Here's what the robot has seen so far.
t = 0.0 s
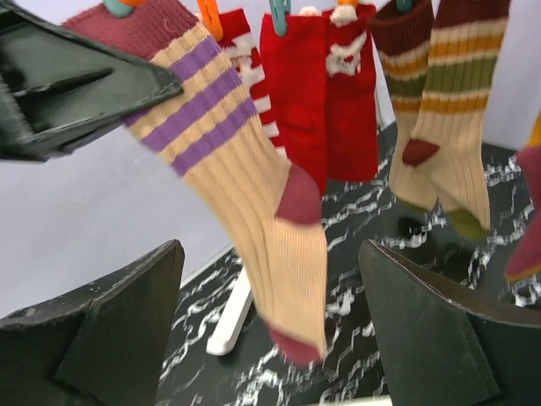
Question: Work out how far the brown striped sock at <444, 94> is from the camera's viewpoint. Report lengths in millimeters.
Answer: 362 millimetres

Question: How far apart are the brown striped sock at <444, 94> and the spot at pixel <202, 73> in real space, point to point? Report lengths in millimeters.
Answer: 281 millimetres

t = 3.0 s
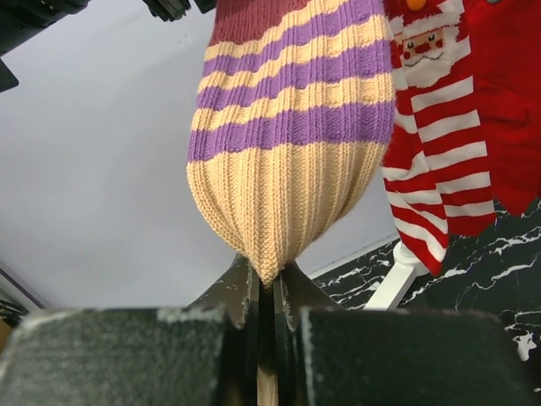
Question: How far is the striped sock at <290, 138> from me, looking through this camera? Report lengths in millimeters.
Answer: 94 millimetres

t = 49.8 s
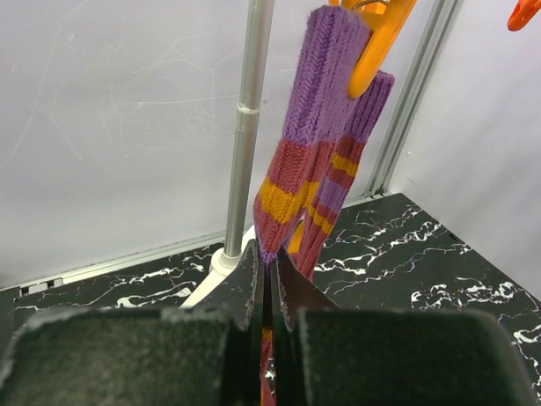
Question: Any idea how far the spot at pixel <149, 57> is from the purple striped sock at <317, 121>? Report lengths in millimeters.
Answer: 370 millimetres

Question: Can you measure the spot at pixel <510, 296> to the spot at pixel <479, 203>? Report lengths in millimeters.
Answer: 160 millimetres

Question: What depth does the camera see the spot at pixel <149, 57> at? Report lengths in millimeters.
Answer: 406 millimetres

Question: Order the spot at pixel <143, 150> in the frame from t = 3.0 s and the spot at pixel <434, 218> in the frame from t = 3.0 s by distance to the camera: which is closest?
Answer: the spot at pixel <434, 218> in the frame from t = 3.0 s

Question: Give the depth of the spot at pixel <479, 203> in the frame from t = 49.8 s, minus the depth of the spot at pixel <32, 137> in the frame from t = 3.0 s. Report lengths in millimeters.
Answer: 109 millimetres

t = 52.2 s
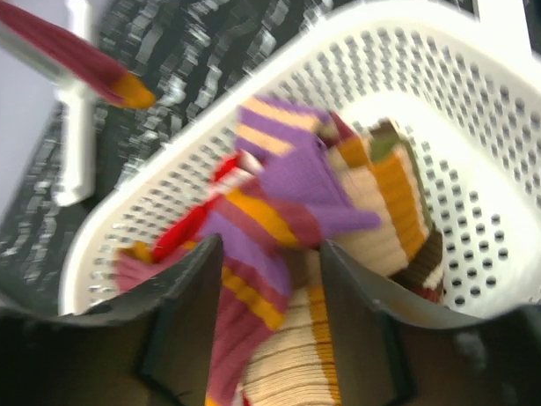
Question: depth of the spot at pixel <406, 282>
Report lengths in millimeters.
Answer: 211 millimetres

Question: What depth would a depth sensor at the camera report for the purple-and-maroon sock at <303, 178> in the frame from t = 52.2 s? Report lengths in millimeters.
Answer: 188 millimetres

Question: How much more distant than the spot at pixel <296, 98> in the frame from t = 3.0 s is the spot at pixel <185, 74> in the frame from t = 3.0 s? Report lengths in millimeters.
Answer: 381 millimetres

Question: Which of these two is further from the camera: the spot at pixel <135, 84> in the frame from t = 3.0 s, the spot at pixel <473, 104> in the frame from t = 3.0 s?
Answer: the spot at pixel <135, 84> in the frame from t = 3.0 s

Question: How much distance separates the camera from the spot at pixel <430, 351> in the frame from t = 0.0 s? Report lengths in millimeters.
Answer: 81 millimetres

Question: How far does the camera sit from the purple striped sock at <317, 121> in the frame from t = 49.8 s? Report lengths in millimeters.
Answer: 105 millimetres

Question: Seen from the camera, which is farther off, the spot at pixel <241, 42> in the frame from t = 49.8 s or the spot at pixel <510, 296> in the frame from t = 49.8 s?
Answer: the spot at pixel <510, 296> in the frame from t = 49.8 s

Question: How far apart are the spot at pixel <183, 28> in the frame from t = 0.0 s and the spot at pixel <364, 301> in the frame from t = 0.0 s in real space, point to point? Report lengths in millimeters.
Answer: 406 millimetres

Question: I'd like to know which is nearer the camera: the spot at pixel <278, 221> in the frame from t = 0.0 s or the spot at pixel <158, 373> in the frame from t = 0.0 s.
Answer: the spot at pixel <158, 373> in the frame from t = 0.0 s

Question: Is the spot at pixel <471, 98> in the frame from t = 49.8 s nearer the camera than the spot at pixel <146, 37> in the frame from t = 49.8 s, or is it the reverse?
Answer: the spot at pixel <146, 37> in the frame from t = 49.8 s

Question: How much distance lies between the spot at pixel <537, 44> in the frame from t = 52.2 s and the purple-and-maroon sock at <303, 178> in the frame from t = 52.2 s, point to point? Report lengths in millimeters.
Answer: 233 millimetres

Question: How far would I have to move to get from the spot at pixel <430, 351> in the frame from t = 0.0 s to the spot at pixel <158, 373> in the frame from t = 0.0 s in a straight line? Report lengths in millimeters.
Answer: 89 millimetres

